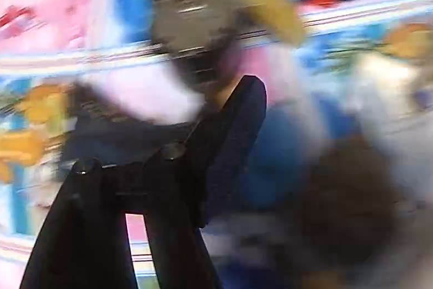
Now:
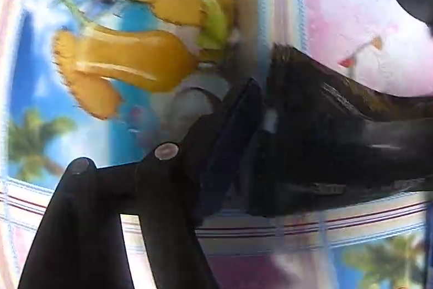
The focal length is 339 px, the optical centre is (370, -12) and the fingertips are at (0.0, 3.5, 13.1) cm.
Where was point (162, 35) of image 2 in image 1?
[30, 131]
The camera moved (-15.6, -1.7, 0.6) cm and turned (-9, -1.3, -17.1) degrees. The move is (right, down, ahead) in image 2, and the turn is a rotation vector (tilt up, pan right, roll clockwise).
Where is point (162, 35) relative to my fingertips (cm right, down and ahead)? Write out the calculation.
In image 1: (30, 131)
Lens distortion: too large to triangulate
Depth by eye: about 13.6 cm
Right of the camera: about -9.7 cm
Down from the camera: about 2.2 cm
From the fingertips = (right, down, depth) - fingertips = (-9.7, 2.2, 13.6) - (0.0, 3.5, 13.1) = (-9.7, -1.3, 0.5) cm
Is that point where the fingertips would close? no
